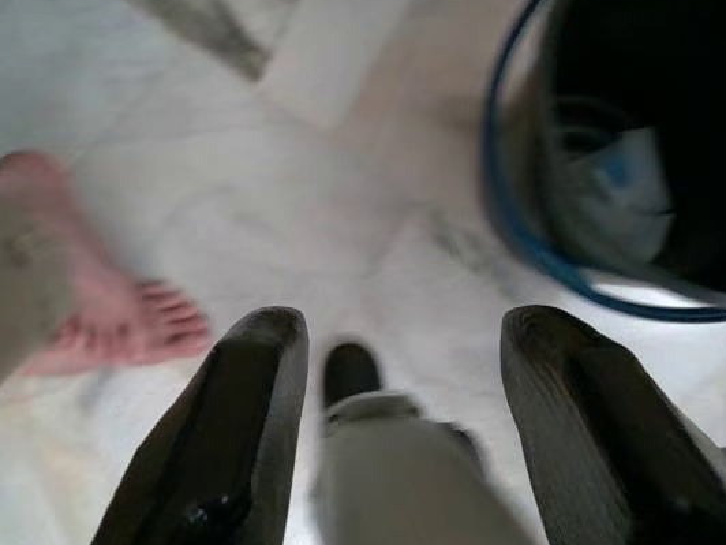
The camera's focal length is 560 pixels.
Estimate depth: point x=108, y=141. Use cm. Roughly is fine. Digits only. 64
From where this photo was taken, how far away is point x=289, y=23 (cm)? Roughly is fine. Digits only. 66
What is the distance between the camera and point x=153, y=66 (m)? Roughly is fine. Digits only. 0.65
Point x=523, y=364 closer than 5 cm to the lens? Nope.
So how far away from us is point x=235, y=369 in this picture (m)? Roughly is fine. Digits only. 0.07
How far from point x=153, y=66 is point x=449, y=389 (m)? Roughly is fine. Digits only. 0.51
